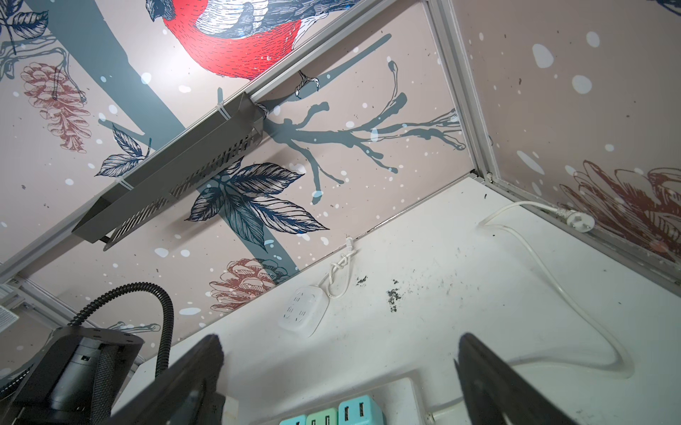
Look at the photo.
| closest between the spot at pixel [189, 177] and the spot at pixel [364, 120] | the spot at pixel [189, 177] |
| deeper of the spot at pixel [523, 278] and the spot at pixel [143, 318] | the spot at pixel [143, 318] |
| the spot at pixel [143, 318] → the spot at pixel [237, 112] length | 0.731 m |
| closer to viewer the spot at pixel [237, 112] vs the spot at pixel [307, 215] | the spot at pixel [237, 112] |
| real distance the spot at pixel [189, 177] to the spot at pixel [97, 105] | 0.314 m |
